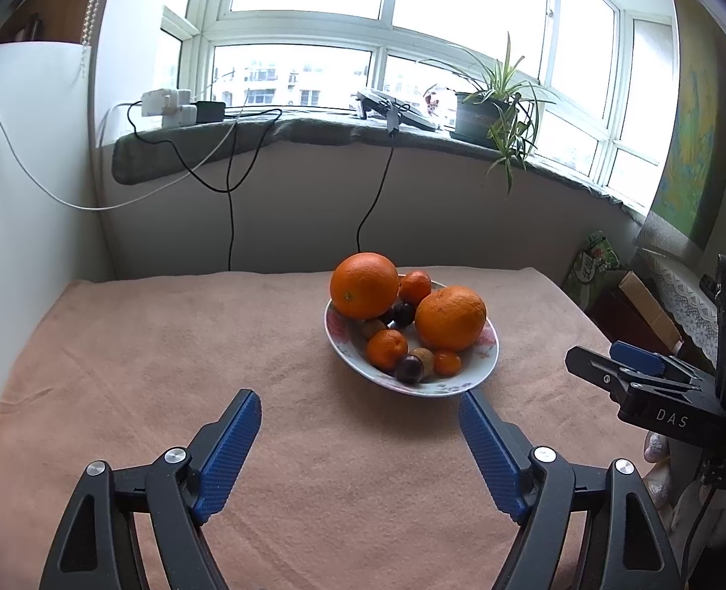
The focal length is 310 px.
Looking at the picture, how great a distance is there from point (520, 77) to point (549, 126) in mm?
352

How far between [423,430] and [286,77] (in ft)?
4.293

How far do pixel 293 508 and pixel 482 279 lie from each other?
1.383 feet

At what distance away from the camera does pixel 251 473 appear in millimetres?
183

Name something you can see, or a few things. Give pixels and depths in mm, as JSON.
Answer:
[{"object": "table", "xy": [168, 359], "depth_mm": 255}, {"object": "plate", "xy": [485, 359], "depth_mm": 279}]

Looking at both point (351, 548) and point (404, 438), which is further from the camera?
point (404, 438)

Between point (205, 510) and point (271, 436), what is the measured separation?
0.171m

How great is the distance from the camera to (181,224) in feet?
1.492

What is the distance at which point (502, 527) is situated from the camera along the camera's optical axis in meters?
0.160

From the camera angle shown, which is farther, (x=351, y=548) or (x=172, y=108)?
(x=172, y=108)

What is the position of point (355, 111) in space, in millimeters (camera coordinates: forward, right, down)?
(1108, -30, -762)

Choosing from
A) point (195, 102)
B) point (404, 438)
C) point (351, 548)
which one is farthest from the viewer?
point (195, 102)

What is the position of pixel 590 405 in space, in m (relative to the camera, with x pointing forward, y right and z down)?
(0.263, 0.263, 0.123)

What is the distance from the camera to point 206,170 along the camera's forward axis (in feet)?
1.375

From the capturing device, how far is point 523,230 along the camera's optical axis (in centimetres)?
66.0

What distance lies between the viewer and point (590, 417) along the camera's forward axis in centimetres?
24.8

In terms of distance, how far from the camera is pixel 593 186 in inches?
26.40

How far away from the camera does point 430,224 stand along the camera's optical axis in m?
0.581
